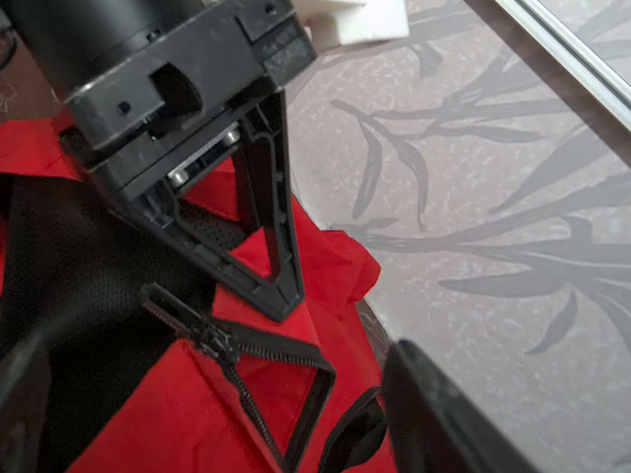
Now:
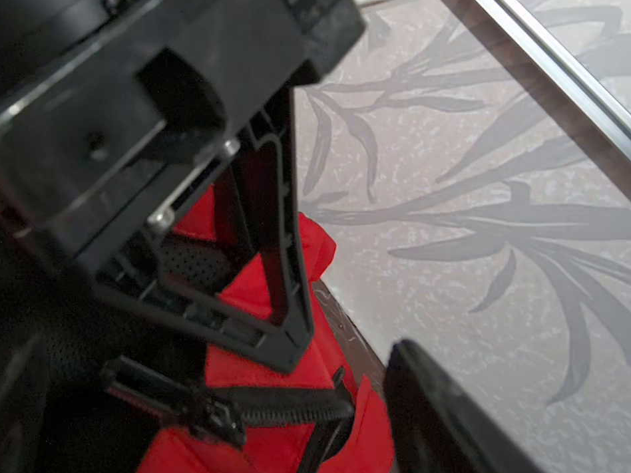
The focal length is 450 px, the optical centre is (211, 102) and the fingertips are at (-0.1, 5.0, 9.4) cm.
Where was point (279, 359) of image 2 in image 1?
[271, 309]
